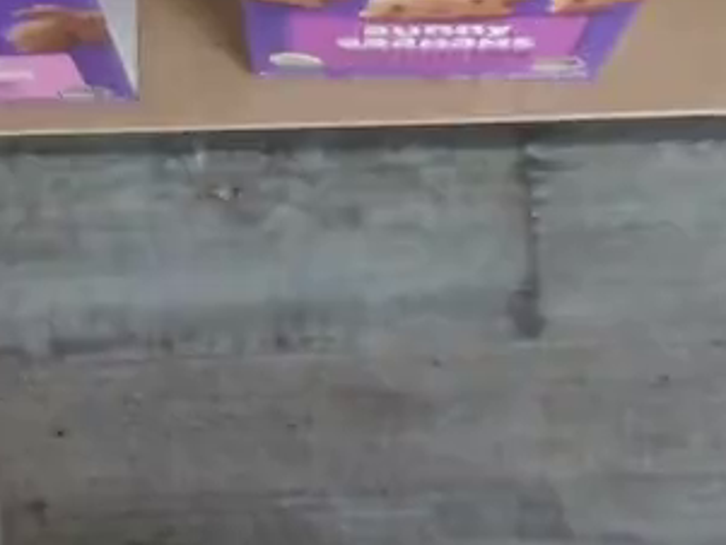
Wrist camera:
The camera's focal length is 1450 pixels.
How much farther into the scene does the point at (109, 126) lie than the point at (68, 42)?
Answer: about 3.8 inches
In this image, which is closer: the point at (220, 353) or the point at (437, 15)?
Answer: the point at (437, 15)
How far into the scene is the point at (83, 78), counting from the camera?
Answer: about 21.2 inches
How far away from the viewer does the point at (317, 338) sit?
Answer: about 25.4 inches
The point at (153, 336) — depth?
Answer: about 25.3 inches
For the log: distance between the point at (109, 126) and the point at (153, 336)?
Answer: about 4.1 inches
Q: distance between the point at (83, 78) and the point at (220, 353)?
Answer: about 6.1 inches
